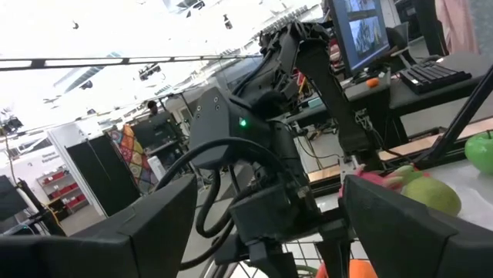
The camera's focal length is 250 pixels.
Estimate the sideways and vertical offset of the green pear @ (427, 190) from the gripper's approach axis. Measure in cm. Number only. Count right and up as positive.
[28.6, -16.1]
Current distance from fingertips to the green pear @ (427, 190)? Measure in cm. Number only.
42.0
